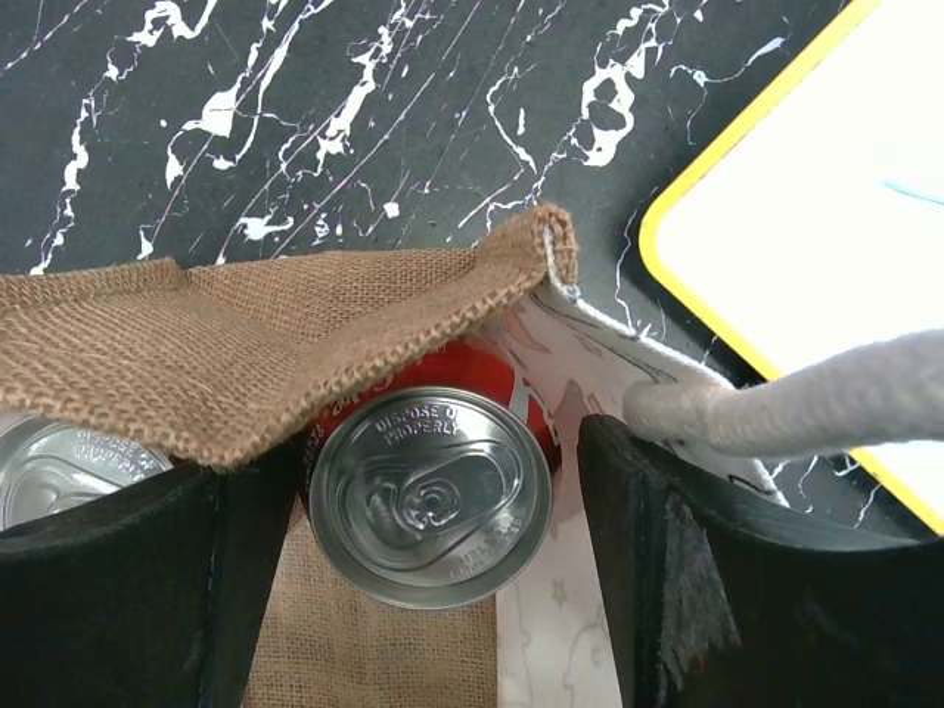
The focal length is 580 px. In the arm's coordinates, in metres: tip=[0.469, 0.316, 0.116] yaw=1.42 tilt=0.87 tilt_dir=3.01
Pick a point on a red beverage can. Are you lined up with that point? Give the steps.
Red beverage can: at (429, 509)
Spot straight below the gripper: (441, 424)
Error right in the image ≈ -0.001 m
Error up in the image ≈ -0.017 m
Image right, in the arm's axes = (cos(yaw), sin(yaw)) = (cos(1.42), sin(1.42)) = (0.150, 0.989)
Image up, in the arm's axes = (-sin(yaw), cos(yaw)) = (-0.989, 0.150)
Move = error right × image right + error up × image up = -0.001 × (0.150, 0.989) + (-0.017) × (-0.989, 0.150) = (0.017, -0.004) m
Goal = tip + move = (0.469, 0.316) + (0.017, -0.004) = (0.486, 0.312) m
Distance to move = √(0.017² + (-0.004)²) = 0.017 m
Lined up (within 0.02 m)? 0.017 < 0.02, so yes
